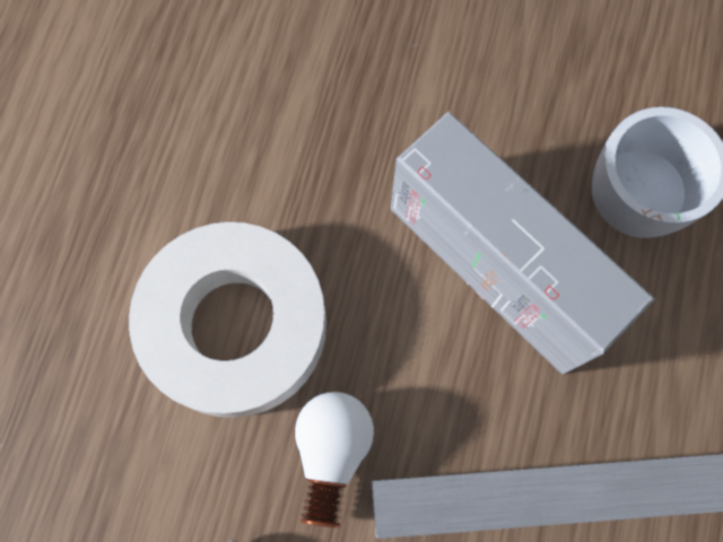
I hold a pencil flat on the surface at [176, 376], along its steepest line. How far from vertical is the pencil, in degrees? 90
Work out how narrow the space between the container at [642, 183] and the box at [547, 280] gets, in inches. 1
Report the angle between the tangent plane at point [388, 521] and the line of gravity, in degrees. 90
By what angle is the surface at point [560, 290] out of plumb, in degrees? 90
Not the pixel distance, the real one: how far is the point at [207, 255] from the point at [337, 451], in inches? 3
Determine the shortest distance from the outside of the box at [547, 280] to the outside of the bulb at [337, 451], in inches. 2
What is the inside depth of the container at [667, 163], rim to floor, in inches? 1
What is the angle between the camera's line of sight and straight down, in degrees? 15
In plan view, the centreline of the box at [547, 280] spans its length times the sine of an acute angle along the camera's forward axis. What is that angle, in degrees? 46
